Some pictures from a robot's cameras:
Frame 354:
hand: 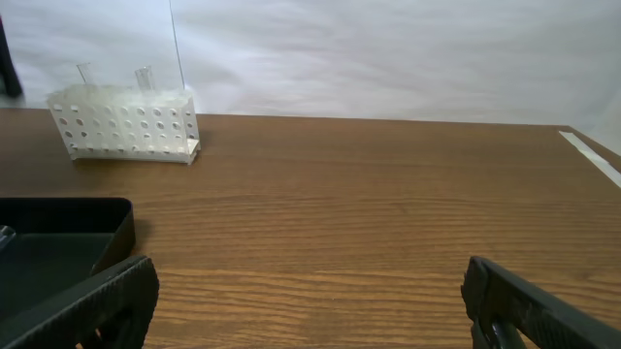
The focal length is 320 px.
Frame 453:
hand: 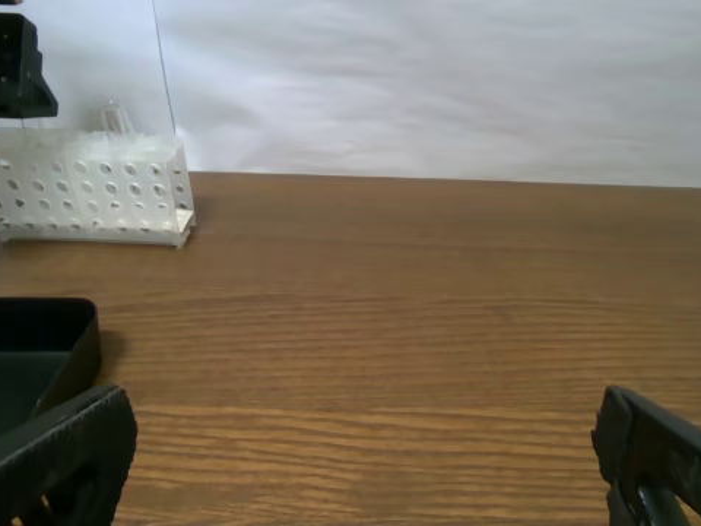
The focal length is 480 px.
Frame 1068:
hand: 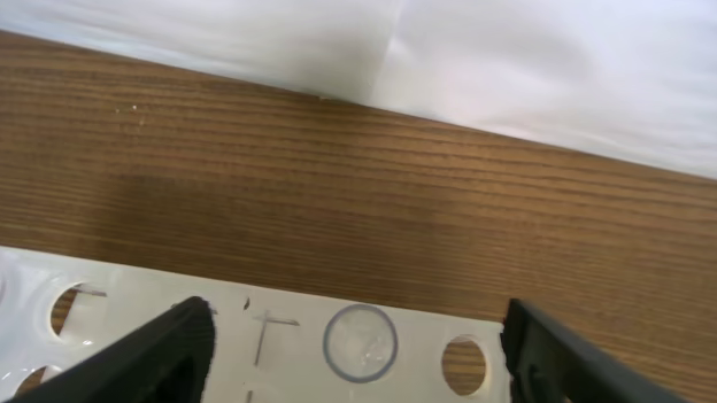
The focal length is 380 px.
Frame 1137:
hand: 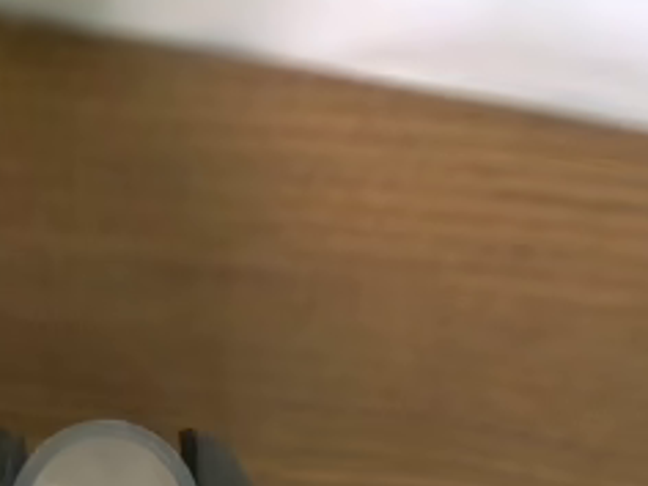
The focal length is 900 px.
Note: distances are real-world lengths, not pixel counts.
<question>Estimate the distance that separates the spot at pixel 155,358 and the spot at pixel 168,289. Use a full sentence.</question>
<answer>The estimated distance from the spot at pixel 168,289 to the spot at pixel 155,358 is 2.2 cm.</answer>
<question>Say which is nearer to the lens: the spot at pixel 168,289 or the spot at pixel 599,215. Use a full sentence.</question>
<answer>From the camera's viewpoint, the closer of the spot at pixel 168,289 and the spot at pixel 599,215 is the spot at pixel 168,289.</answer>
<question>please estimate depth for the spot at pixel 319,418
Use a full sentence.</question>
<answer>The distance from the camera to the spot at pixel 319,418 is 28.2 cm.</answer>
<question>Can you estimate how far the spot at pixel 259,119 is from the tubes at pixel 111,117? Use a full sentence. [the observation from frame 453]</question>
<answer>The Euclidean distance from the tubes at pixel 111,117 to the spot at pixel 259,119 measures 17.9 cm.</answer>
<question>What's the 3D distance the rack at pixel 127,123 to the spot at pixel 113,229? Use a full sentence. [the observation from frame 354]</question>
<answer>The actual distance between the rack at pixel 127,123 and the spot at pixel 113,229 is close to 16.6 cm.</answer>
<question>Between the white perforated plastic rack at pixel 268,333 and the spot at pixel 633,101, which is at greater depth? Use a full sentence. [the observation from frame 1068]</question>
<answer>Between the spot at pixel 633,101 and the white perforated plastic rack at pixel 268,333, the one that lies farther from the camera is the spot at pixel 633,101.</answer>
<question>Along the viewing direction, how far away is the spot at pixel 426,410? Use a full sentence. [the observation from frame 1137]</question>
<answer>From the lens, the spot at pixel 426,410 is about 29.6 cm away.</answer>
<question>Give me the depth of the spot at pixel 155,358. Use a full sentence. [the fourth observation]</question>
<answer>The distance between the lens and the spot at pixel 155,358 is 27.1 cm.</answer>
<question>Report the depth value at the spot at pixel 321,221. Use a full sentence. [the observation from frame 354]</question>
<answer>The z-distance from the camera to the spot at pixel 321,221 is 37.1 cm.</answer>
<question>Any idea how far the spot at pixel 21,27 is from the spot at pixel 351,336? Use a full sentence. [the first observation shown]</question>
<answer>Measured point to point, the spot at pixel 21,27 and the spot at pixel 351,336 are 70.0 cm apart.</answer>
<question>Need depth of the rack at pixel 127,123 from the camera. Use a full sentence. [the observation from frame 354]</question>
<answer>The depth of the rack at pixel 127,123 is 43.0 cm.</answer>
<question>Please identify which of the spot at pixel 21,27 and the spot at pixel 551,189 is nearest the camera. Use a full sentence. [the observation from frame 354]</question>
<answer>For the spot at pixel 21,27 versus the spot at pixel 551,189, closer to the camera is the spot at pixel 551,189.</answer>
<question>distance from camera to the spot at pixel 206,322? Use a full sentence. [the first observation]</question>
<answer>The range from the camera to the spot at pixel 206,322 is 26.1 cm.</answer>
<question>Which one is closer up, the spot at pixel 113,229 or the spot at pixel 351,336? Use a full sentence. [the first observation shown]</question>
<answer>Of the two, the spot at pixel 113,229 and the spot at pixel 351,336, the one nearest the camera is the spot at pixel 351,336.</answer>
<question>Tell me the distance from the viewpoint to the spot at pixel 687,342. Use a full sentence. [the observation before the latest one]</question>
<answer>Judging by eye, the spot at pixel 687,342 is 23.4 cm from the camera.</answer>
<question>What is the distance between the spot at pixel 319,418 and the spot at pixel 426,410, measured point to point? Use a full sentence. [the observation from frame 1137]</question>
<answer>The distance separating the spot at pixel 319,418 and the spot at pixel 426,410 is roughly 3.5 cm.</answer>
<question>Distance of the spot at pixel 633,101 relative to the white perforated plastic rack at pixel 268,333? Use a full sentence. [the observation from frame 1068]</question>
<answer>The white perforated plastic rack at pixel 268,333 and the spot at pixel 633,101 sit about 25.3 cm from each other.</answer>
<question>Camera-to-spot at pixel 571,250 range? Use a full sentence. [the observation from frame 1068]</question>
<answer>The distance from the camera to the spot at pixel 571,250 comes out to 24.7 cm.</answer>
